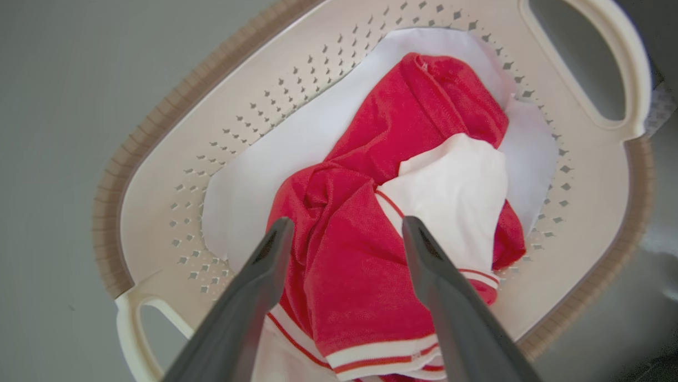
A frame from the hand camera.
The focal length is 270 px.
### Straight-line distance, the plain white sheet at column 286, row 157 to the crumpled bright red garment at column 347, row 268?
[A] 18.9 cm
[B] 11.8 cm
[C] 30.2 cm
B

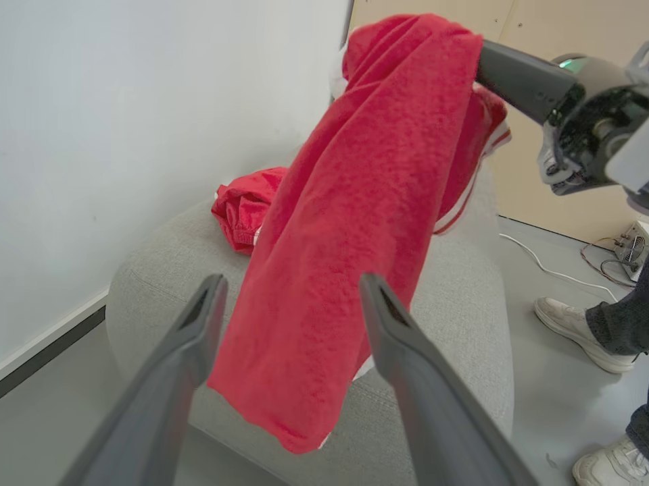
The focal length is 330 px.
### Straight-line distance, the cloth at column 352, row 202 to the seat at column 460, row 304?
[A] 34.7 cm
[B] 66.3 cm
A

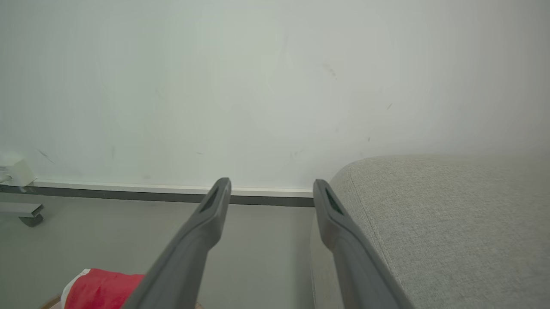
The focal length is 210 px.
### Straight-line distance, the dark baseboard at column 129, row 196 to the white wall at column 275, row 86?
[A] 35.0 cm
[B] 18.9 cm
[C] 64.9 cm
C

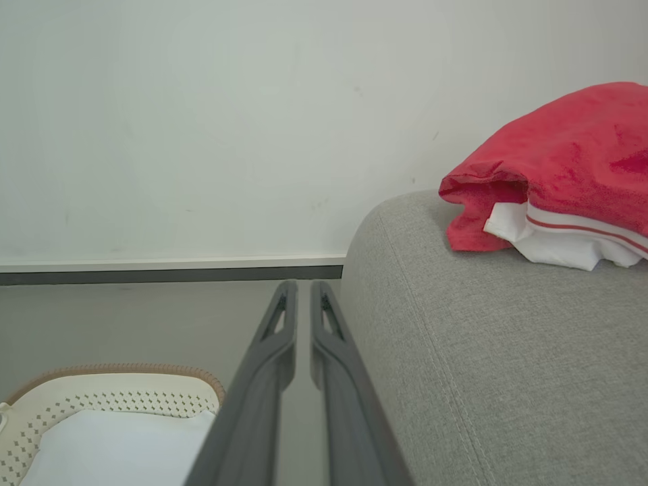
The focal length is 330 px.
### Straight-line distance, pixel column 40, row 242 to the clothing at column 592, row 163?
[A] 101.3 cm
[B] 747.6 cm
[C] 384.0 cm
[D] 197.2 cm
A

